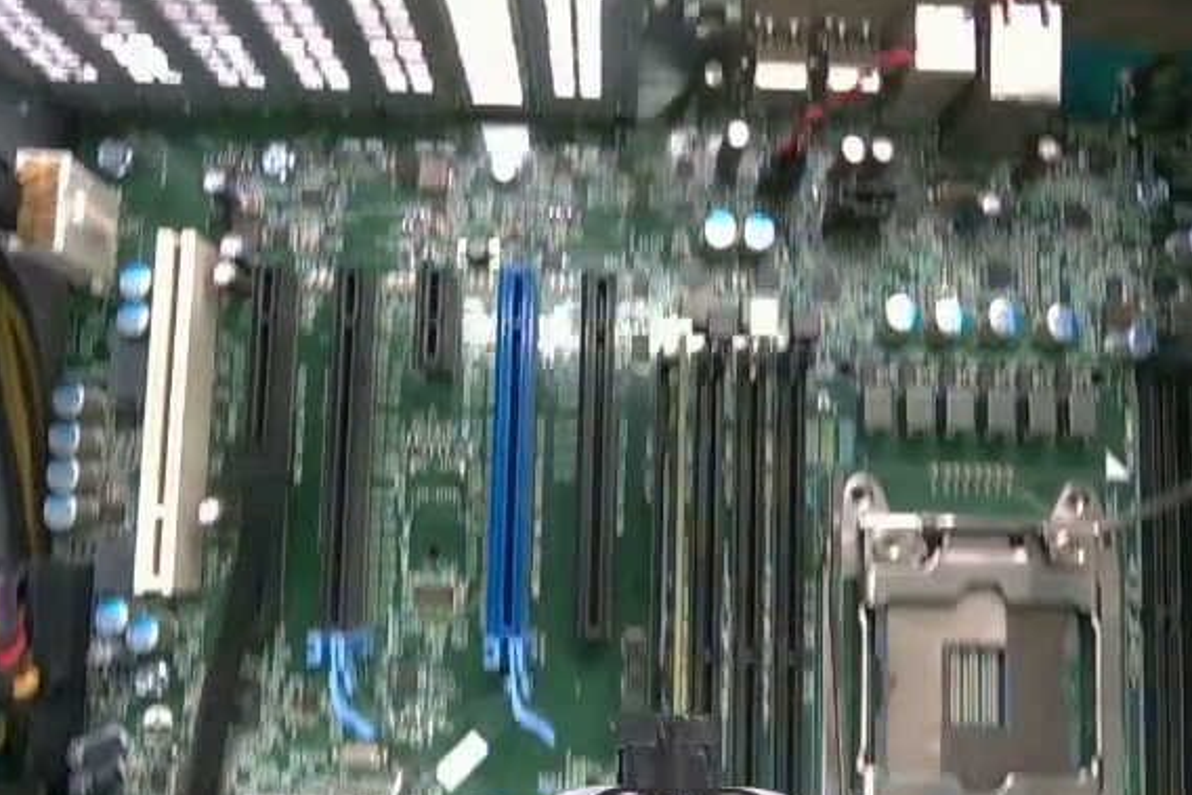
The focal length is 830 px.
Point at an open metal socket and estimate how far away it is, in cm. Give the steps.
Position in the image: (978, 678)
Endpoints: (859, 679), (1122, 673)
Apparent size = sqrt((1122 - 859)^2 + (679 - 673)^2) = 263 px
True size: about 6.7 cm
Depth = focal length * true size / apparent size = 830 * 6.7 / 263 = 21.1 cm
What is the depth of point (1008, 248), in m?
0.216
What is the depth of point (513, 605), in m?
0.197
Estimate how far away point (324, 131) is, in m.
0.214
